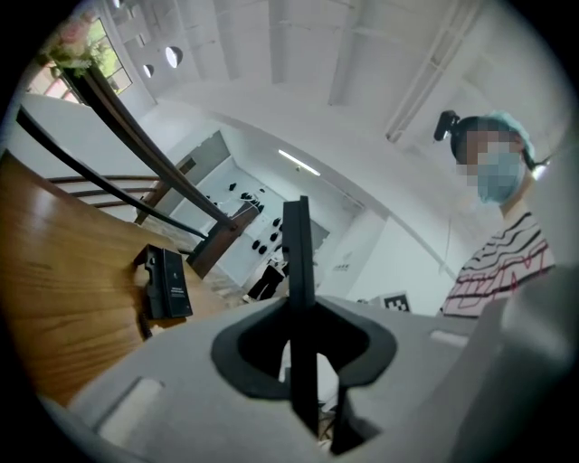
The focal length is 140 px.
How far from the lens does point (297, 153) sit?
1.762 metres

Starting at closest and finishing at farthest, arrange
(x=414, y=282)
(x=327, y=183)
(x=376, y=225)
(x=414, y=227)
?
(x=414, y=282) < (x=414, y=227) < (x=376, y=225) < (x=327, y=183)

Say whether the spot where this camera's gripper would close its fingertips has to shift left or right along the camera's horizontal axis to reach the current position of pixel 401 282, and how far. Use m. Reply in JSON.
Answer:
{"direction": "right", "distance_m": 1.083}

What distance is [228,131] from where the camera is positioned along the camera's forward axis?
293.0cm

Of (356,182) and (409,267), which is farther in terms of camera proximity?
(356,182)

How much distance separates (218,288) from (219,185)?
306.9cm

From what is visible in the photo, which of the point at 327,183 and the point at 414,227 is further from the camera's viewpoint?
the point at 327,183

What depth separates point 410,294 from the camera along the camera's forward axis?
3.562ft

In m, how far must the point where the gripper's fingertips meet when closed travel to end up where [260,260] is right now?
3.423

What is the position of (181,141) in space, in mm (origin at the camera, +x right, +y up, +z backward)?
(-2465, 1940, -2127)

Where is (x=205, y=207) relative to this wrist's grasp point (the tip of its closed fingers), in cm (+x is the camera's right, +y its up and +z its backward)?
(-60.7, 21.0, -70.3)

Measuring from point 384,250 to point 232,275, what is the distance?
10.606 ft

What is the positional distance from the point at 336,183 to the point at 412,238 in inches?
47.44

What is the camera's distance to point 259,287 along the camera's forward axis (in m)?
2.772

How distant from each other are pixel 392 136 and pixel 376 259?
2139mm

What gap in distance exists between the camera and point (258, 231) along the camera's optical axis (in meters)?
3.537

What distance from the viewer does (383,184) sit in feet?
5.086

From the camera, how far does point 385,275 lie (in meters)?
1.213

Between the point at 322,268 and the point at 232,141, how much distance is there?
4.165m

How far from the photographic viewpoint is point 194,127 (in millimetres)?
2210

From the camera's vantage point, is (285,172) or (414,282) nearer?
(414,282)

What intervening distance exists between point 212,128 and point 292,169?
2381 mm

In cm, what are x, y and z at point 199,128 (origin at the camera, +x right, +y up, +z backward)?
(-219.4, 234.4, -231.2)

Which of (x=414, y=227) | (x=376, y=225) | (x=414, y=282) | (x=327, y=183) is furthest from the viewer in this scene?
(x=327, y=183)

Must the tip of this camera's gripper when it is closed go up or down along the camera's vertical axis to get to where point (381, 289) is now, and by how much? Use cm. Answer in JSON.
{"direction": "down", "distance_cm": 53.1}

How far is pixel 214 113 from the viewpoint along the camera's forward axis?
6.535 ft

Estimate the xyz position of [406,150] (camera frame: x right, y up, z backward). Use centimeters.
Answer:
(195.4, 141.5, -179.5)
